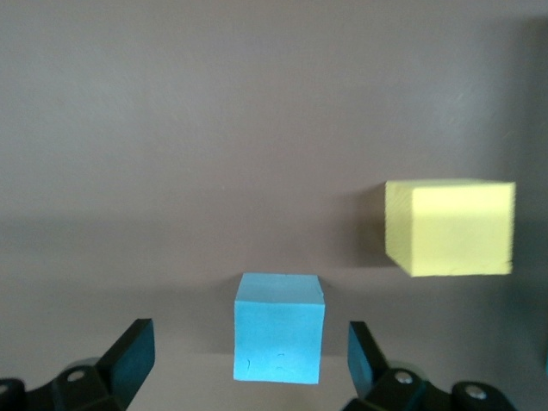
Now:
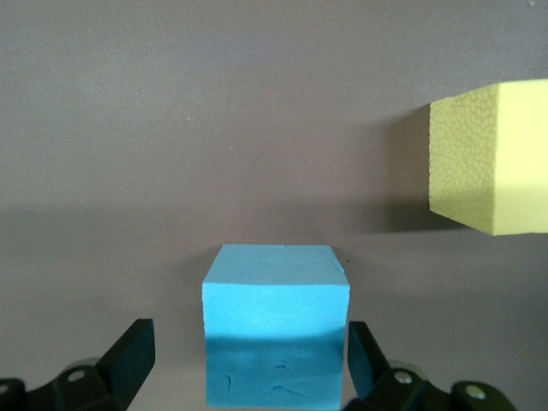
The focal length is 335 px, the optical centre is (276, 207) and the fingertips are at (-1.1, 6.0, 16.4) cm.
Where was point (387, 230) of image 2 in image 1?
[356, 266]
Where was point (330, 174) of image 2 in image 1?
[318, 227]
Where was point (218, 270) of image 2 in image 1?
[243, 292]
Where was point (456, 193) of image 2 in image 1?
[397, 246]
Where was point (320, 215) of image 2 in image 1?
[310, 254]
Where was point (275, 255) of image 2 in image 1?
[279, 282]
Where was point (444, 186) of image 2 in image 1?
[392, 239]
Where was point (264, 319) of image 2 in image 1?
[272, 325]
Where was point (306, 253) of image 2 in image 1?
[300, 281]
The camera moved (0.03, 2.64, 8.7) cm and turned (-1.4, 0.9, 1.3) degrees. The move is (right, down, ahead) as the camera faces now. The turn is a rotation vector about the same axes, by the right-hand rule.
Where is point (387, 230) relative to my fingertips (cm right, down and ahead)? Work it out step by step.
Same point in image 1: (356, 266)
Lens distortion: small
With the camera's turn undone = (356, 266) rotated by (1.4, -0.9, -1.3) degrees = (351, 256)
Disparity in x = 351 − 387 = -36 px
Pixels from centre = 351 − 276 = 75 px
Depth = (focal length × move right − pixels from centre × move ahead) ÷ disparity = (335 × 0.03 − 75 × 8.7) ÷ (-36) = (10.05 − 652.5) ÷ (-36) = -642.45 ÷ (-36) = 17.8 cm
Right of the camera = (x − centre x) × depth ÷ focal length = (387 − 276) × 17.8 ÷ 335 = 5.9 cm
Down from the camera = (y − centre y) × depth ÷ focal length = (230 − 207) × 17.8 ÷ 335 = 1.2 cm
From the fingertips = (right, down, depth) − fingertips = (5.9, 1.2, 17.8) − (-1.1, 6.0, 16.4) = (7.0, -4.8, 1.4) cm
Between the fingers? no
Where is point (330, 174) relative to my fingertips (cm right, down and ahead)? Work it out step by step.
Same point in image 1: (318, 227)
Lens distortion: small
With the camera's turn undone = (318, 227) rotated by (1.4, -0.9, -1.3) degrees = (313, 218)
Disparity in y = 218 − 174 = 44 px
Pixels from centre = 218 − 207 = 11 px
Depth = (focal length × move down − pixels from centre × move ahead) ÷ disparity = (335 × 2.64 − 11 × 8.7) ÷ 44 = (884.4 − 95.7) ÷ 44 = 788.7 ÷ 44 = 17.9 cm
Right of the camera = (x − centre x) × depth ÷ focal length = (330 − 276) × 17.9 ÷ 335 = 2.9 cm
Down from the camera = (y − centre y) × depth ÷ focal length = (174 − 207) × 17.9 ÷ 335 = -1.8 cm
From the fingertips = (right, down, depth) − fingertips = (2.9, -1.8, 17.9) − (-1.1, 6.0, 16.4) = (4.0, -7.8, 1.5) cm
Between the fingers? no
